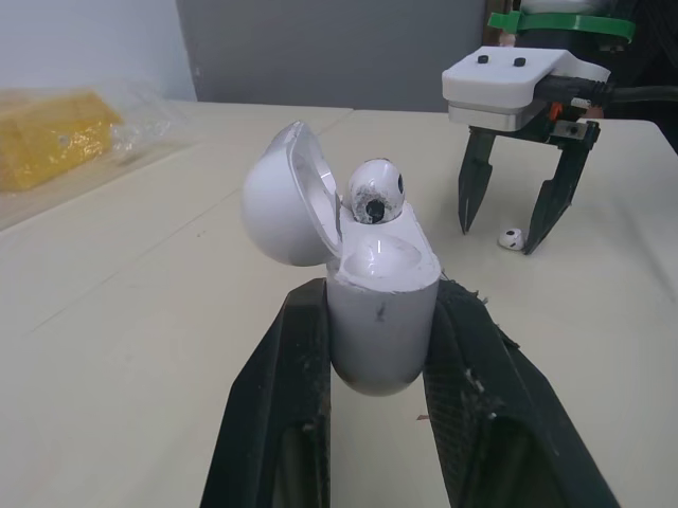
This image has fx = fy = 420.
- camera depth of the open white earbud case at pixel (382, 285): 6.9 centimetres
- depth reading for the spot at pixel (289, 354): 6.6 centimetres
- d(the open white earbud case at pixel (382, 285), the spot at pixel (139, 367)): 19.3 centimetres
- shallower of the spot at pixel (370, 268) and the spot at pixel (43, 138): the spot at pixel (370, 268)
